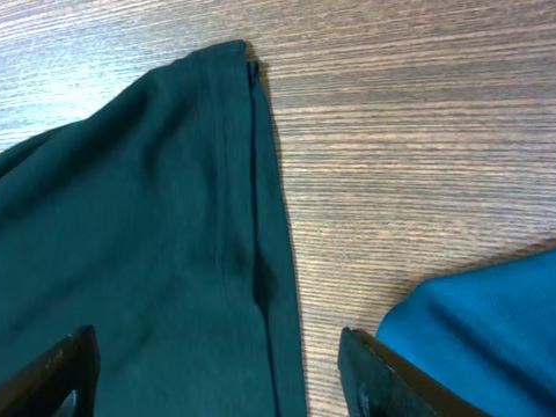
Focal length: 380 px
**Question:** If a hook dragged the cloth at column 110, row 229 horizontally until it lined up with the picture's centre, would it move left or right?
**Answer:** right

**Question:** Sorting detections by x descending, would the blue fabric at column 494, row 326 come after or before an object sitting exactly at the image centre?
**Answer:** before

